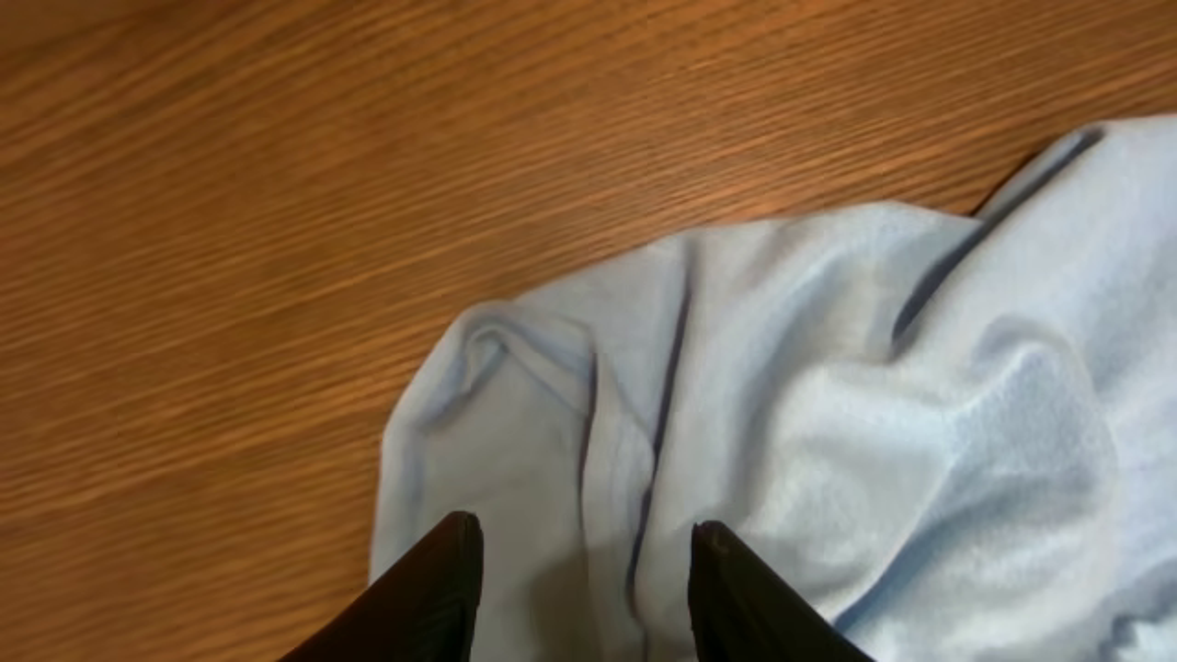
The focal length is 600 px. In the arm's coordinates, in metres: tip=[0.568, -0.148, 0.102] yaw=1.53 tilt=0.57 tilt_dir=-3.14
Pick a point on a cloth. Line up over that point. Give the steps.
Cloth: pixel (865, 379)
Where the gripper would land: (596, 469)
Offset right in the image ≈ 0.083 m
Offset up in the image ≈ 0.029 m
Image right, in the arm's axes = (cos(yaw), sin(yaw)) = (cos(1.53), sin(1.53)) = (0.041, 0.999)
Image up, in the arm's axes = (-sin(yaw), cos(yaw)) = (-0.999, 0.041)
Move = offset right × image right + offset up × image up = 0.083 × (0.041, 0.999) + 0.029 × (-0.999, 0.041) = (-0.026, 0.084) m
Goal = tip + move = (0.568, -0.148) + (-0.026, 0.084) = (0.542, -0.064) m
Distance to move = √((-0.026)² + 0.084²) = 0.088 m
Lined up to begin with (within 0.02 m)? 0.088 ≥ 0.02, so no
